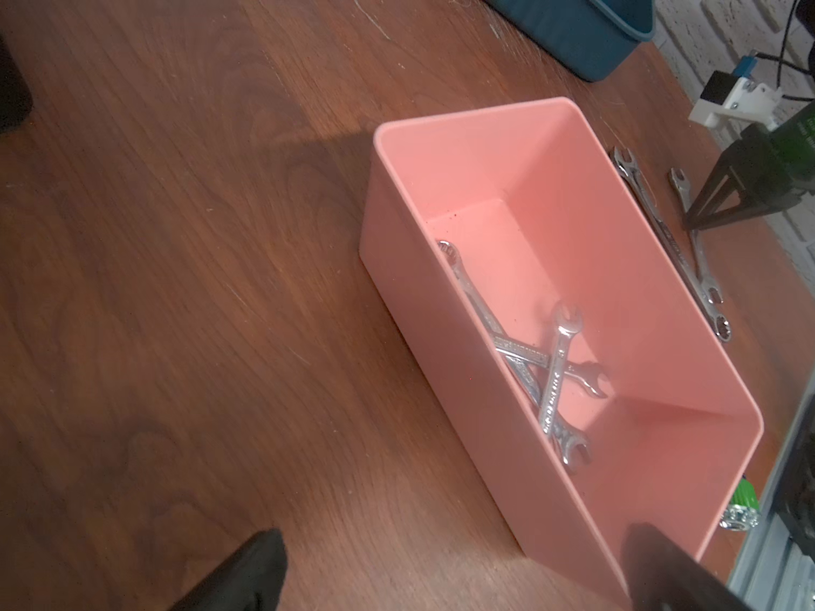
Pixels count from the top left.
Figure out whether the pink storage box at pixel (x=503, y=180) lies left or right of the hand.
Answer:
Right.
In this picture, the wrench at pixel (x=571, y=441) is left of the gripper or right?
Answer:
Right, as far as I can tell.
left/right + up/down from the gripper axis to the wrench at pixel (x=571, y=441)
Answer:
The gripper should go 7.7 centimeters right and 9.0 centimeters down.
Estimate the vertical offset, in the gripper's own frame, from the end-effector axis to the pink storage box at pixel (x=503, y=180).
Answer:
Move 5.6 centimeters up.
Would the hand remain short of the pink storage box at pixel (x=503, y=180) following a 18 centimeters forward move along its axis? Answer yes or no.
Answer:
yes
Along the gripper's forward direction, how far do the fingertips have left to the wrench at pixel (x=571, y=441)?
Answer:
Estimated 12.7 centimeters.
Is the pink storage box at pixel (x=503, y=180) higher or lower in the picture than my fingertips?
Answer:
The pink storage box at pixel (x=503, y=180) is higher in the picture.
